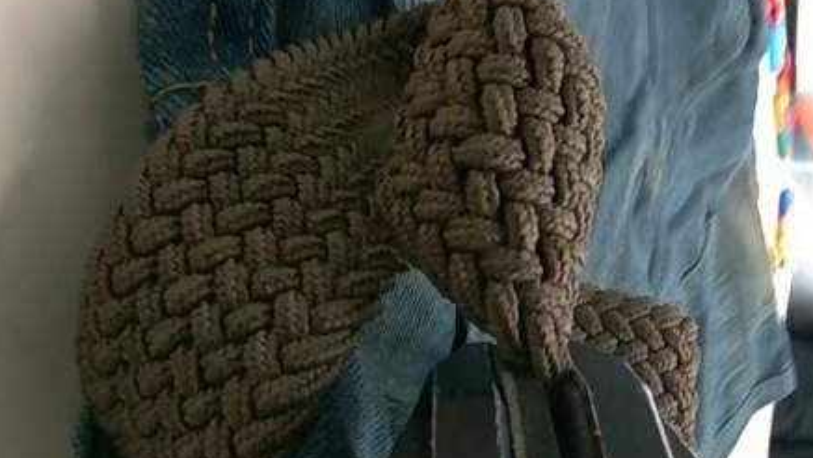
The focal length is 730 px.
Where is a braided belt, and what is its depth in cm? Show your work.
Location: (428, 138)
Edges: (81, 384), (600, 184)
Apparent span = √((600 - 81)² + (384 - 184)²) = 556 px
Physical span ≈ 6.3 cm
Distance = focal length × physical span / apparent span = 730 × 6.3 / 556 = 8.3 cm
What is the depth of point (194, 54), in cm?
9.7
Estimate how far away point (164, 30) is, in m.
0.09
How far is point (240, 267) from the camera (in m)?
0.08
